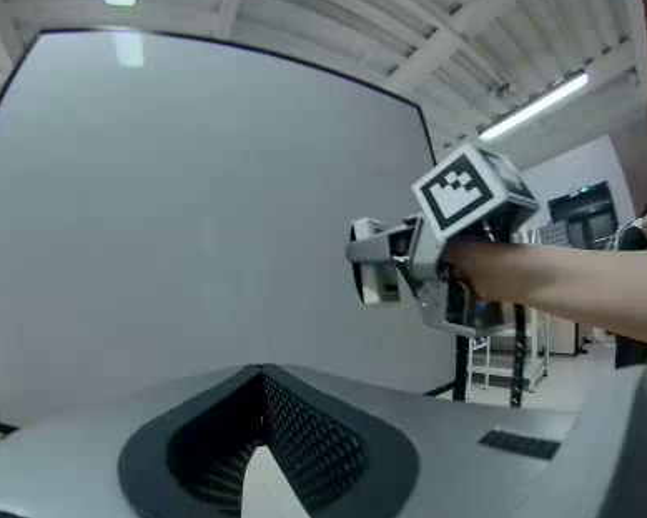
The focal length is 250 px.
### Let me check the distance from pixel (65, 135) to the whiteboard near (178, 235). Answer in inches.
Just about 12.2 inches.

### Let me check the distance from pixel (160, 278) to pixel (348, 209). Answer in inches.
Just about 16.1 inches.

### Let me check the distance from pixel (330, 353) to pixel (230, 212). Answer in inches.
Just about 12.9 inches.

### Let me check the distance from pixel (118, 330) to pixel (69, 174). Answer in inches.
Just about 11.5 inches.

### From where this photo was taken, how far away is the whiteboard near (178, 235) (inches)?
Estimated at 14.5 inches.

